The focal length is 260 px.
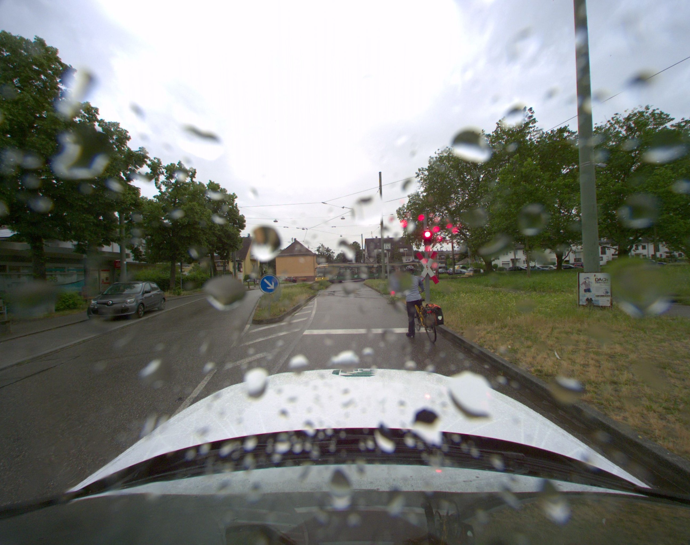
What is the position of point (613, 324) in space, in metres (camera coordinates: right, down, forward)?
(5.68, 1.14, 5.56)

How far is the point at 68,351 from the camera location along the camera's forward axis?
6317mm

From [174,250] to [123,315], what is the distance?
13.0 meters

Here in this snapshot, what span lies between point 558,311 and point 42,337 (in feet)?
47.5

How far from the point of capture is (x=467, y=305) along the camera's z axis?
7.16m

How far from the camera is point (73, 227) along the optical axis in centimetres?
1339

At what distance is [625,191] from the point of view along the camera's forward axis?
26.8 m

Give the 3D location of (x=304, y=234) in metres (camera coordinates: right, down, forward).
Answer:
(-1.59, -1.27, 9.00)

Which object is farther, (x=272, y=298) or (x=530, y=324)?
(x=272, y=298)

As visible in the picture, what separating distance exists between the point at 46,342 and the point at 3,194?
8.49 m

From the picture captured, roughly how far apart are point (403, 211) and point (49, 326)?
13381 mm

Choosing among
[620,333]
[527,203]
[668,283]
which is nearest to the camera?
[620,333]

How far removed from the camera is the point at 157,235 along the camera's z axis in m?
20.4

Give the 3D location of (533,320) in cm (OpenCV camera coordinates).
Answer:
(435, 115, 612)

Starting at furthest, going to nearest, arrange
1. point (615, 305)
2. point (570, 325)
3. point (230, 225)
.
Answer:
point (230, 225), point (615, 305), point (570, 325)

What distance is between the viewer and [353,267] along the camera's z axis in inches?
1826

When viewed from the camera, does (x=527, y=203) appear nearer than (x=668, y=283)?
No

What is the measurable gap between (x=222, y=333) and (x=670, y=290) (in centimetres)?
1692

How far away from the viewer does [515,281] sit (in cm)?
1647

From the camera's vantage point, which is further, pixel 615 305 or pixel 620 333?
pixel 615 305

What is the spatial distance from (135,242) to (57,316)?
1248cm

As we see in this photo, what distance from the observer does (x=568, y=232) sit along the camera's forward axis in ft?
96.5

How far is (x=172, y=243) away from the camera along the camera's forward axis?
71.5 feet
